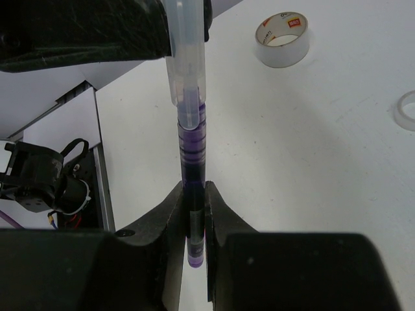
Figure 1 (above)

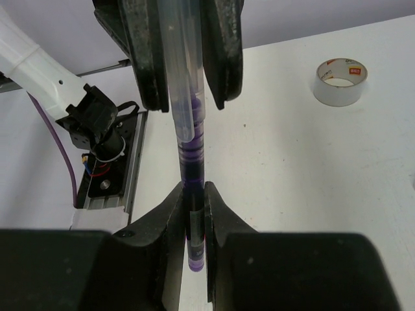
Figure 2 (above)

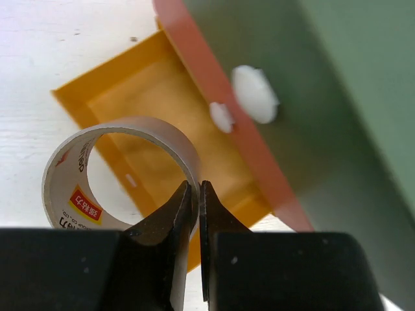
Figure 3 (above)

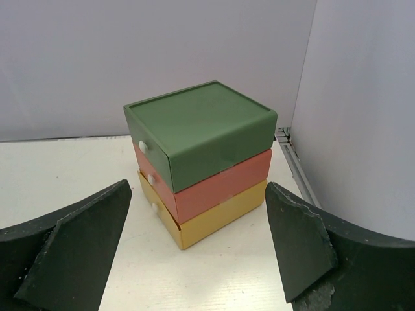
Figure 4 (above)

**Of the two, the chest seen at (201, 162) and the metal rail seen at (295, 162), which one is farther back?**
metal rail

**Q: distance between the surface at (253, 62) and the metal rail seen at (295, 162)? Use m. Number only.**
0.293

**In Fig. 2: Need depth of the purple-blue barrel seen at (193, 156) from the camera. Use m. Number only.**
0.099

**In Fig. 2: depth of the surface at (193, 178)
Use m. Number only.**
0.107

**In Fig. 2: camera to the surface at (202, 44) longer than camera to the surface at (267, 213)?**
no

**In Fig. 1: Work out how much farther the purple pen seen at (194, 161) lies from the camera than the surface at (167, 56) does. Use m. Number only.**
0.028

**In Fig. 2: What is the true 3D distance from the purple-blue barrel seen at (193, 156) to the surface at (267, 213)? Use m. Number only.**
0.313

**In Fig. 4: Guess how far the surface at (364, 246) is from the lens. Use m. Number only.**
0.059

